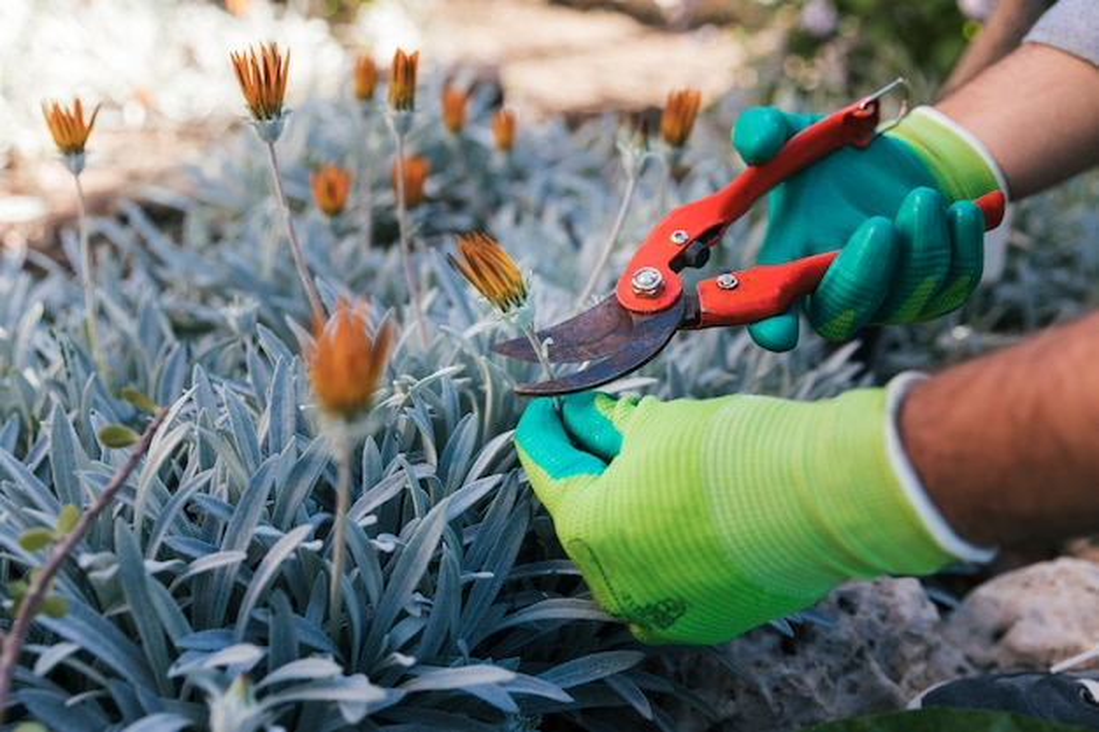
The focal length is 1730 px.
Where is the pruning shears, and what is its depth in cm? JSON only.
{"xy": [692, 244], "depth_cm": 81.5}
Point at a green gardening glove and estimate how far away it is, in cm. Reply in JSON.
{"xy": [729, 506], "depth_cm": 64.5}
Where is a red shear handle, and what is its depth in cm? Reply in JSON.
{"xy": [785, 279], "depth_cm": 75.6}
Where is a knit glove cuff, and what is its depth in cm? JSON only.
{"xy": [826, 494], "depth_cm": 62.0}
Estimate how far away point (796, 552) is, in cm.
64.0
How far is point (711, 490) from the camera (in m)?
0.648
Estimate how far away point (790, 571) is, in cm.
64.9
